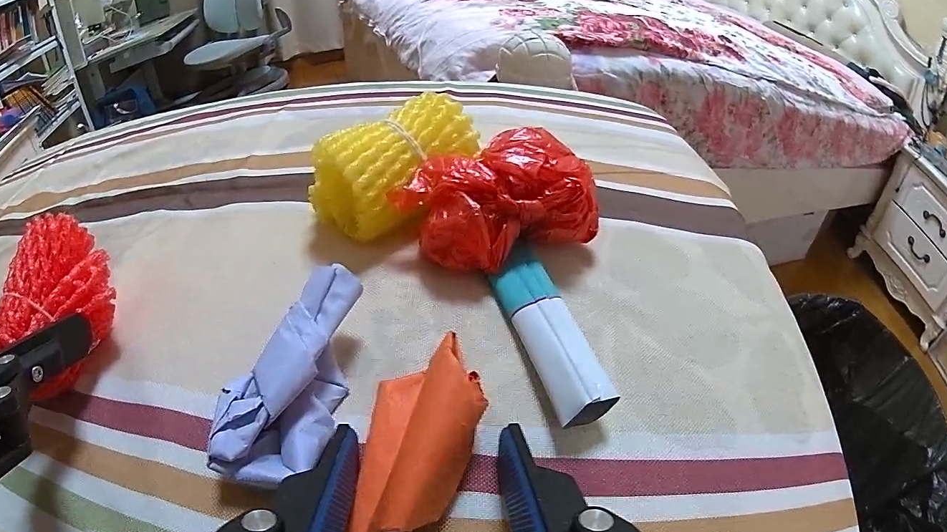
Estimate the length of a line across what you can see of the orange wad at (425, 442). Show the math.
Actual span ≈ 2.8 cm
Endpoints: (369, 429), (472, 454)
Span in pixels = √((472 - 369)² + (454 - 429)²) = 106 px
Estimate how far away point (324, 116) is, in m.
0.289
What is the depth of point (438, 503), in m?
0.106
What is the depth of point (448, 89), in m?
0.316
